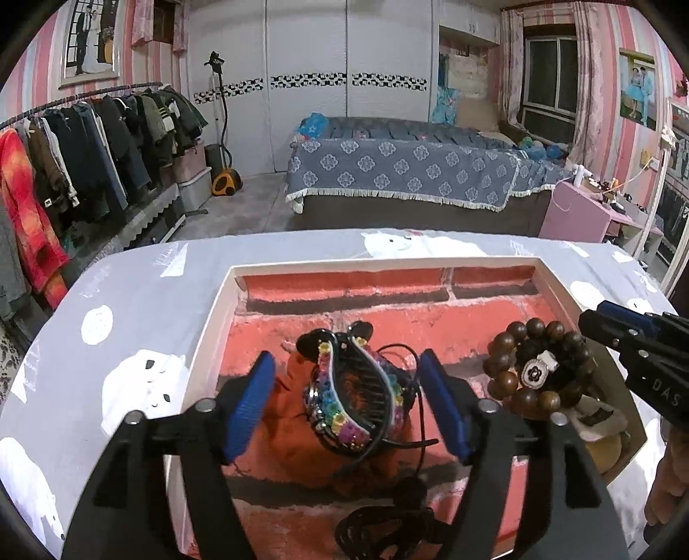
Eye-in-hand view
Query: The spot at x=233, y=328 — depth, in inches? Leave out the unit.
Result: 8.5
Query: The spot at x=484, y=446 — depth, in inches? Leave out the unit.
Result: 2.1
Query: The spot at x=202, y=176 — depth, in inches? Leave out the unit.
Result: 92.7
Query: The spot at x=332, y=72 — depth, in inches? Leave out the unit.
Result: 92.0
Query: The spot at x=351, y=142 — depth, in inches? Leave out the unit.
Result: 45.0
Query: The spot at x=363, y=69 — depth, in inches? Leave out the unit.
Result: 91.7
